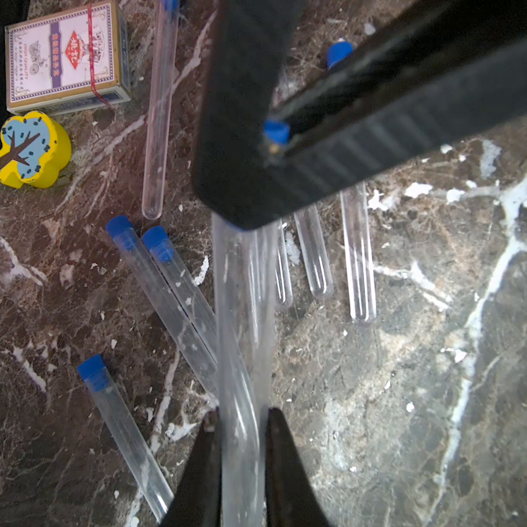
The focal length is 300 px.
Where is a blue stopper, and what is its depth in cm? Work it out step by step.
Location: (155, 238)
Opposite edges: (150, 229), (169, 260)
Size in pixels = √((169 − 150)² + (260 − 229)²) = 36 px
Actual size ≈ 2.3 cm
Distance = focal length × actual size / size in pixels = 300 × 2.3 / 36 = 19.2 cm
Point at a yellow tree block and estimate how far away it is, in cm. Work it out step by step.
Location: (32, 158)
Opposite edges: (14, 187), (49, 117)
Size in pixels = √((49 − 14)² + (187 − 117)²) = 78 px
Actual size ≈ 5.6 cm
Distance = focal length × actual size / size in pixels = 300 × 5.6 / 78 = 21.5 cm
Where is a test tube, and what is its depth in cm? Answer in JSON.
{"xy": [155, 489], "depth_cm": 19.7}
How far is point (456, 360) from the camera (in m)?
0.171
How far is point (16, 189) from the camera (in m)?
0.229
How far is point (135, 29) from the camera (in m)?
0.219
